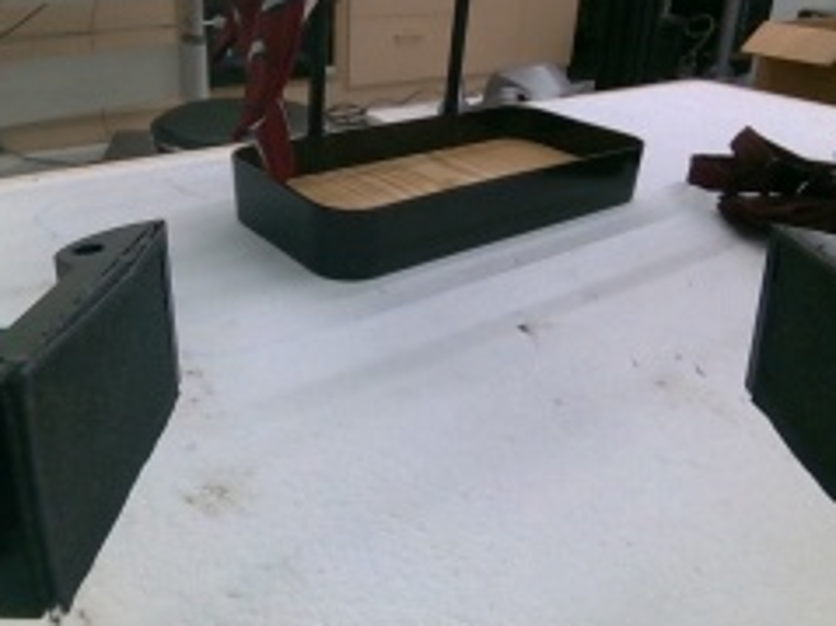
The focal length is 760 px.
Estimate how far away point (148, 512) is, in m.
0.18
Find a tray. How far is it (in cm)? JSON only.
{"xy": [330, 218], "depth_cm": 28.7}
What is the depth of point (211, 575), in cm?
16.2
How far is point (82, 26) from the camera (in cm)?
228.0
